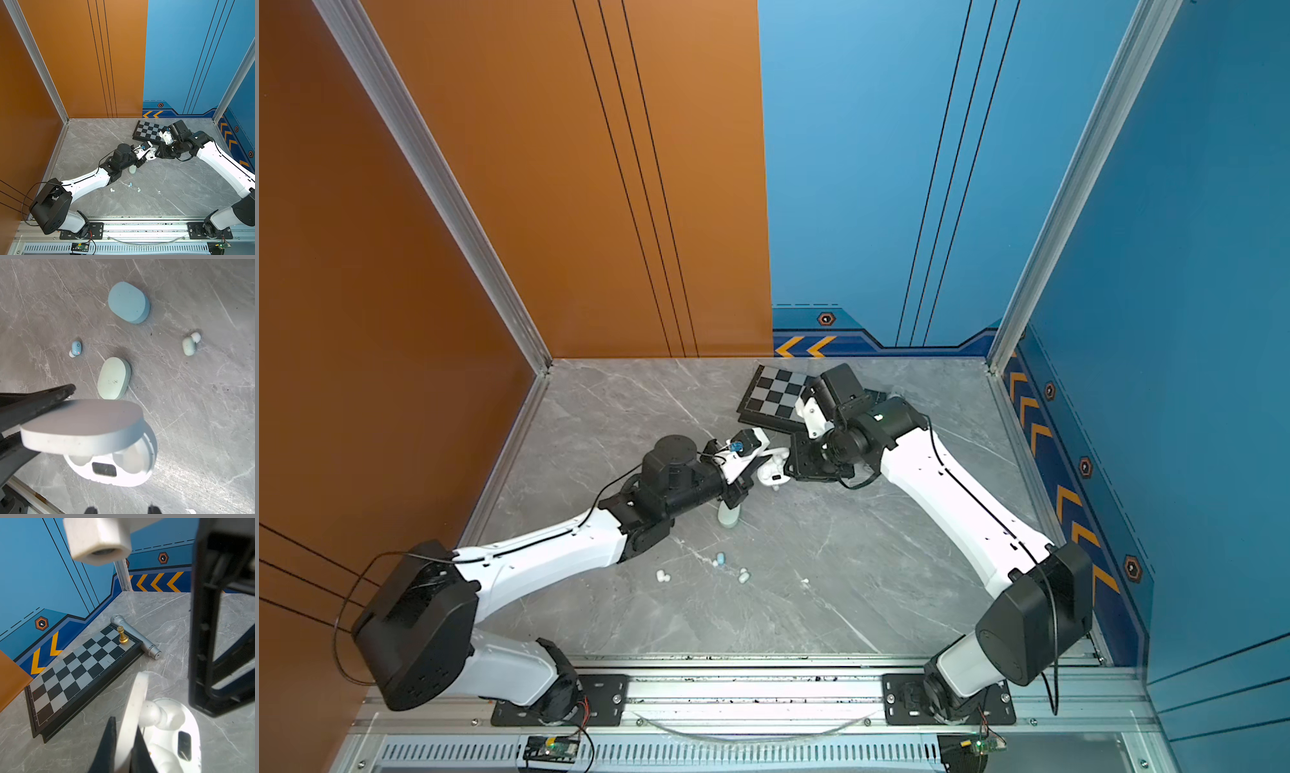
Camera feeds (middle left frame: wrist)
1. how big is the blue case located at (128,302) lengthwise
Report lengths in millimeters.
62 mm end to end.
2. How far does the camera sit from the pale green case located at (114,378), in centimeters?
It's roughly 30 cm from the lens.
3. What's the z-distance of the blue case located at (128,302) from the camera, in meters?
It's 0.29 m away.
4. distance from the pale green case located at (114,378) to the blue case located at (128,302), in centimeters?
Straight line: 10 cm.
